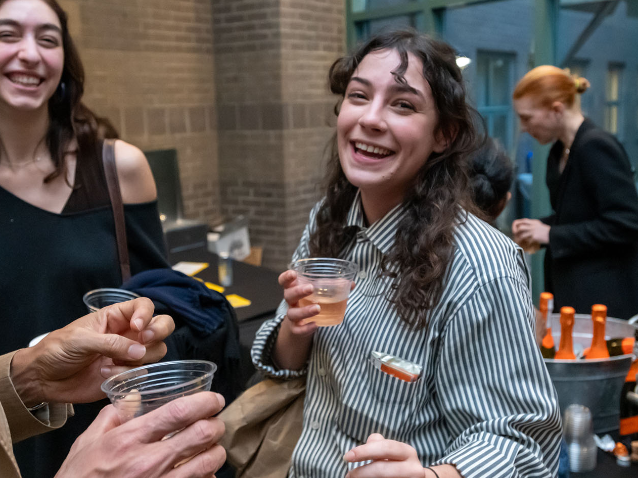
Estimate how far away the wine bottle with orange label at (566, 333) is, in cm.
218.9
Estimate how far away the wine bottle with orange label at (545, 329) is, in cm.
229.5
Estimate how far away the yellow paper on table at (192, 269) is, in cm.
350.0
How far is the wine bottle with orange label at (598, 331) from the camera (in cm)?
213.5
